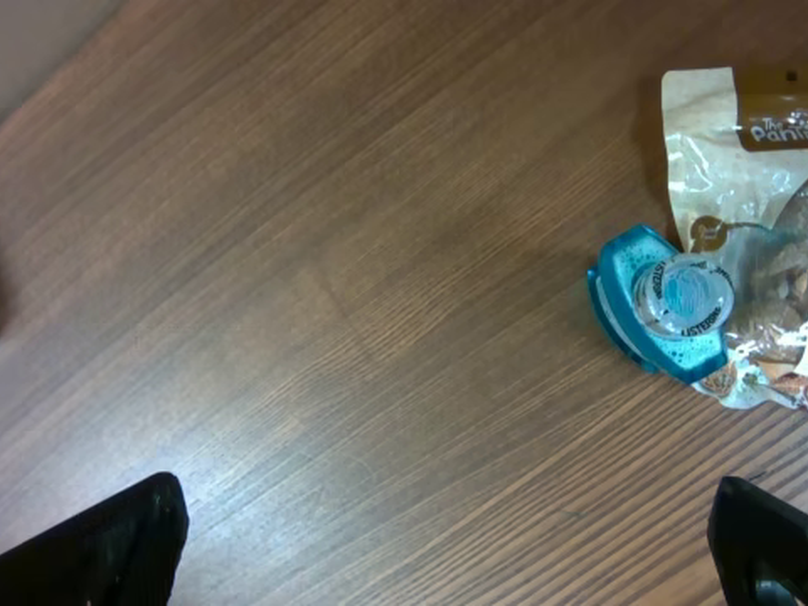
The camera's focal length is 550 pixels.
In the camera's view, should the gripper head right or left to get from the bottle seen at (660,288) to the packet seen at (798,202)? right
In a Ken Burns effect going from the bottle seen at (660,288) to the packet seen at (798,202), does the view drift left or right? right
Stretching a string straight from the camera to each, which of the bottle seen at (660,288) or the packet seen at (798,202) needs more string? the packet
